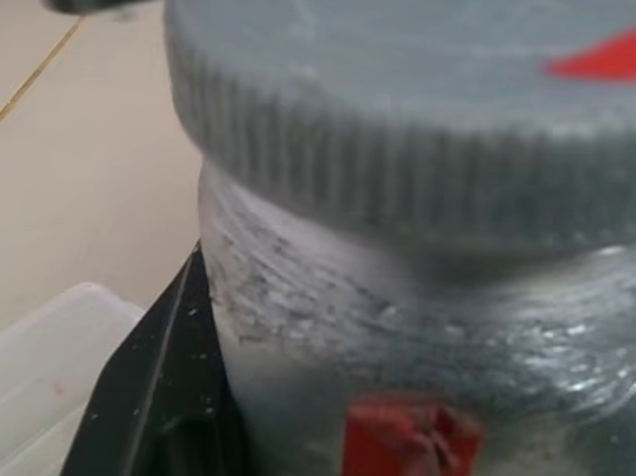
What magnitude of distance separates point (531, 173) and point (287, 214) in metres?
0.020

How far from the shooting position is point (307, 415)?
59 mm

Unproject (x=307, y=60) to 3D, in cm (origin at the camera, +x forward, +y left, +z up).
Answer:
(5.4, 0.1, 1.5)

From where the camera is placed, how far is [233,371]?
64 mm

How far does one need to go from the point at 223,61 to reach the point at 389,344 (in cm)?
2.7

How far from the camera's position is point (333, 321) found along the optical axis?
56 mm

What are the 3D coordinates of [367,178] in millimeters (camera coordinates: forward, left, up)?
(52, -4, 5)

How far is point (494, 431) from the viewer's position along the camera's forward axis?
0.184 ft

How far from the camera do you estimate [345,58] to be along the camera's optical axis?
5.4 centimetres

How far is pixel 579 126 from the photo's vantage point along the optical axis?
0.157 feet

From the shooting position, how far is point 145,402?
63mm

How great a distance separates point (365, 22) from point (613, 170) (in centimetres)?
2.4

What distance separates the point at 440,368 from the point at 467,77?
0.024 m

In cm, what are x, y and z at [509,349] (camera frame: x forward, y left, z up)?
(5.5, -1.6, -0.9)

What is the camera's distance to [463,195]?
51mm

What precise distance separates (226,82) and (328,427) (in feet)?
0.100

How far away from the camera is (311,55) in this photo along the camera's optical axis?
5.4 cm
